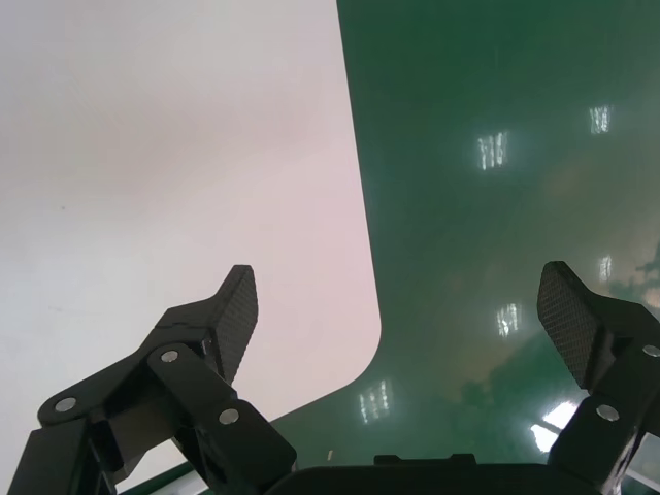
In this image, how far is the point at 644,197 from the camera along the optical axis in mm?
668

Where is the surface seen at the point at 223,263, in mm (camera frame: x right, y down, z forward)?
(-77, 12, 340)

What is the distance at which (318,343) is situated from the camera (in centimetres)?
39.3

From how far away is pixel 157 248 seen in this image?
31.4cm

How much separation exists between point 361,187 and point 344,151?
34mm

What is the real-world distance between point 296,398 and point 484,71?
36.5cm

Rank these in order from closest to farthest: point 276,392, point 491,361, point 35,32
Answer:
1. point 35,32
2. point 276,392
3. point 491,361

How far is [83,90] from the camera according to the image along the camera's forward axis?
11.08 inches

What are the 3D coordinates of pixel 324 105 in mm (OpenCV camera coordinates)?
(-4, -114, 366)

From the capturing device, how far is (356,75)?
14.76 inches

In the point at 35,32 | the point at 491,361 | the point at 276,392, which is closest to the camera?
the point at 35,32

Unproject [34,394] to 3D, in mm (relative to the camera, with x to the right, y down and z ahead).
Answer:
(-178, 89, 288)

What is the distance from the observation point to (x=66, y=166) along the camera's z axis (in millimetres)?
282

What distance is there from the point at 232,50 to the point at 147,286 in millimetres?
176

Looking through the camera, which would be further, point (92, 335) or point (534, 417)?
point (534, 417)

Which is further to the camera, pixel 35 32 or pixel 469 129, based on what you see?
pixel 469 129

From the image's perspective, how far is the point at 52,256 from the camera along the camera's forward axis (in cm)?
28.4

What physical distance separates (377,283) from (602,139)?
15.79 inches

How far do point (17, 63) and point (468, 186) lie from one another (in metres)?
0.37

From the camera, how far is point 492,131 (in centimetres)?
46.5

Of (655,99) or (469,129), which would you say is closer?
(469,129)

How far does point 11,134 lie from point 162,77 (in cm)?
9.3

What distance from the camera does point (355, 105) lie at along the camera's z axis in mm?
379
